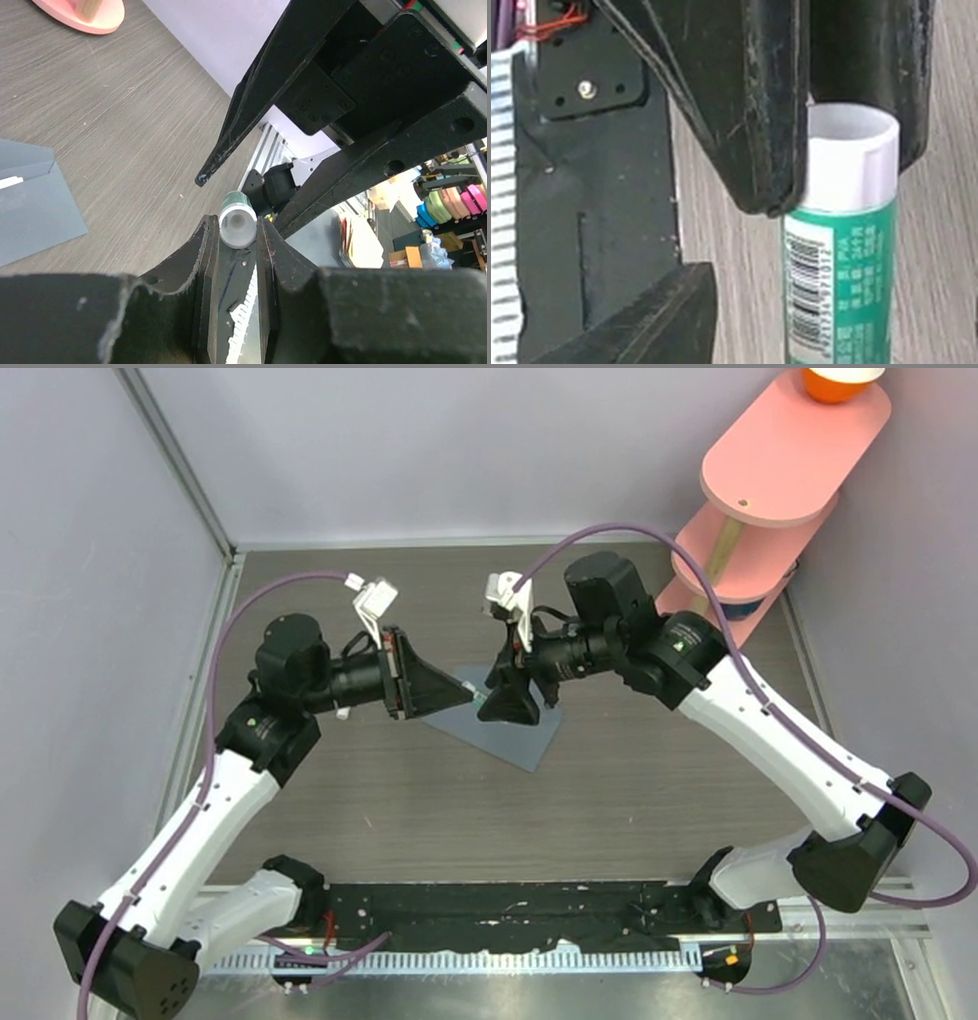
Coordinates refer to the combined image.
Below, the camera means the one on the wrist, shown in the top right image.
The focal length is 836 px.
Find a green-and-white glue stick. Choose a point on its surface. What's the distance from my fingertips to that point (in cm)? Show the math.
Where the fingertips would meet: pixel (842, 294), depth: about 14.9 cm
Green-and-white glue stick: pixel (843, 322), depth: about 13.9 cm
Forward = object depth - fingertip depth = 13.9 - 14.9 = -1.0 cm
Right of the fingertips: about 0.0 cm
Down from the fingertips: about 0.4 cm
Total distance = sqrt(forward^2 + right^2 + down^2) = sqrt((-1.0)^2 + 0.0^2 + 0.4^2) = 1.1 cm
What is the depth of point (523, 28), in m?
0.530
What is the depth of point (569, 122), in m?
0.512
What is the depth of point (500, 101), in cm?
52.6
